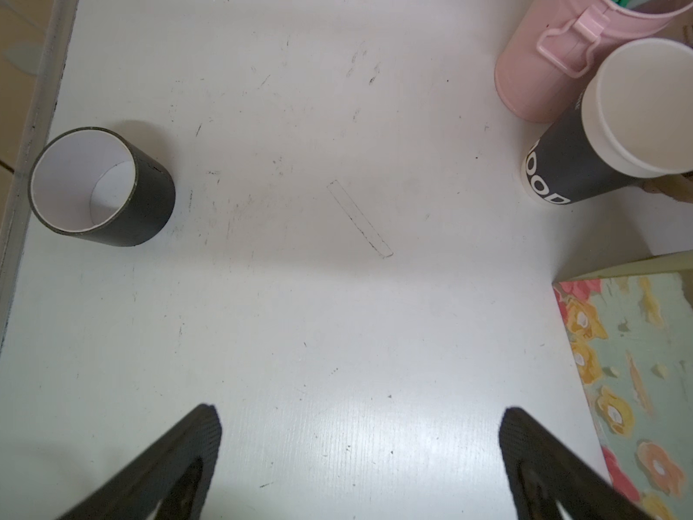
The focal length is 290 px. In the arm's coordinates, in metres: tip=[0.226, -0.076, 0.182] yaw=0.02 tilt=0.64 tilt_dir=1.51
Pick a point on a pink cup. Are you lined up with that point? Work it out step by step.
Pink cup: at (568, 33)
Where the gripper would land if it went straight down: (346, 353)
Offset right in the picture ≈ 0.165 m
Offset up in the picture ≈ 0.228 m
Picture right, in the arm's axes = (cos(yaw), sin(yaw)) = (cos(0.02), sin(0.02)) = (1.000, 0.020)
Picture up, in the arm's axes = (-sin(yaw), cos(yaw)) = (-0.020, 1.000)
Move = offset right · picture right + offset up · picture up = 0.165 · (1.000, 0.020) + 0.228 · (-0.020, 1.000) = (0.160, 0.231) m
Target = tip + move = (0.226, -0.076) + (0.160, 0.231) = (0.386, 0.155) m
Length of the move = √(0.160² + 0.231²) = 0.281 m
Lined up (within 0.02 m)? 0.281 ≥ 0.02, so no
